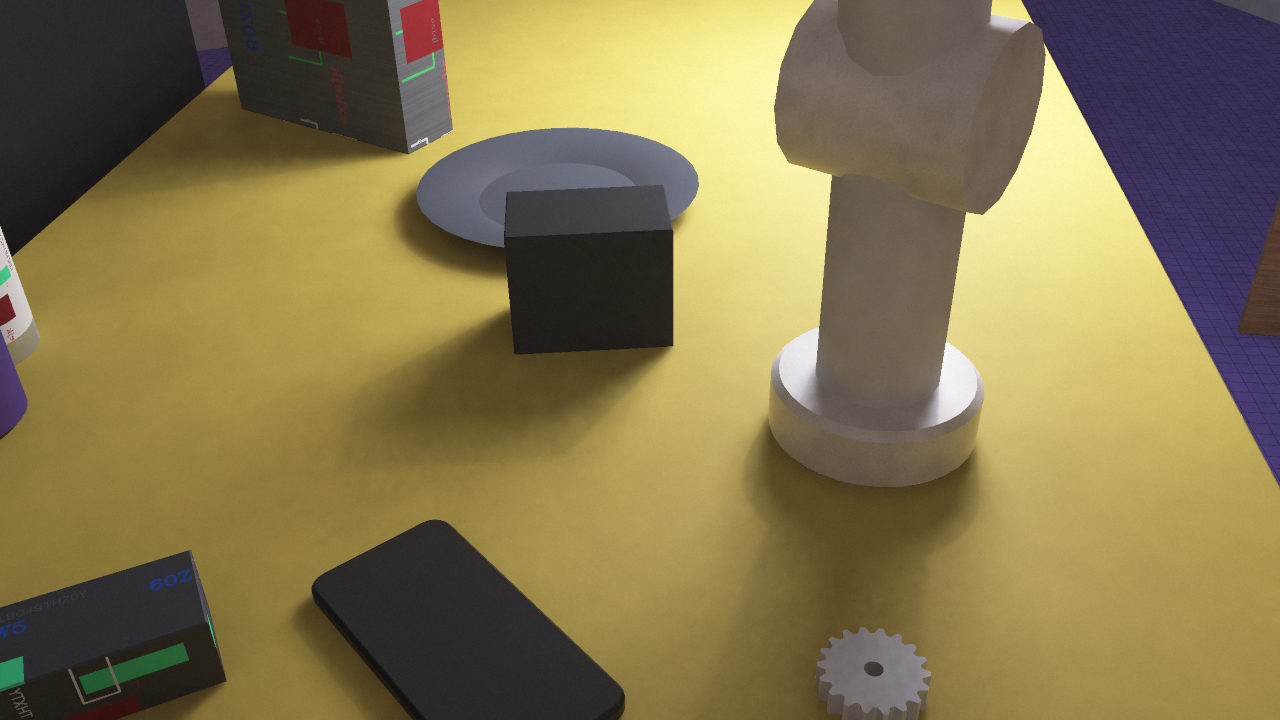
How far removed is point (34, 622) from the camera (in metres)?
0.458

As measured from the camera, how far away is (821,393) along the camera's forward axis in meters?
0.577

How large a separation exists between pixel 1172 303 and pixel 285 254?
569 mm

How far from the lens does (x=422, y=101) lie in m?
0.907

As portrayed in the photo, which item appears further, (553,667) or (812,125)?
(812,125)

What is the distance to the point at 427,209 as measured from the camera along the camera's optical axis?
800 mm

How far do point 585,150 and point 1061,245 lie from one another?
13.93 inches

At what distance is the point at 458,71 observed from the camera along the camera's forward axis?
3.497 ft

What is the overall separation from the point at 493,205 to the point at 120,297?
253 millimetres

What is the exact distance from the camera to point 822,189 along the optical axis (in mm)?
848

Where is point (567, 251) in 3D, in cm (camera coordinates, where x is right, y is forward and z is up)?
(-4.0, 63.8, 6.0)

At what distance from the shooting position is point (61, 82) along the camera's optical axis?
1.270 meters

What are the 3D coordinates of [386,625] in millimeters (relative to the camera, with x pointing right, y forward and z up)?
(-107, 489, -112)

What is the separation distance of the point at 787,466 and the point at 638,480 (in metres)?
0.076

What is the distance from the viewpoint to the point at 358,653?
48.4cm

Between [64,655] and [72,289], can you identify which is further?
[72,289]

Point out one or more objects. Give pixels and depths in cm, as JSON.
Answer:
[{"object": "phone", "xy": [459, 635], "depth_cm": 48.4}, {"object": "box", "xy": [589, 269], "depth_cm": 64.5}]

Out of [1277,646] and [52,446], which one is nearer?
[1277,646]
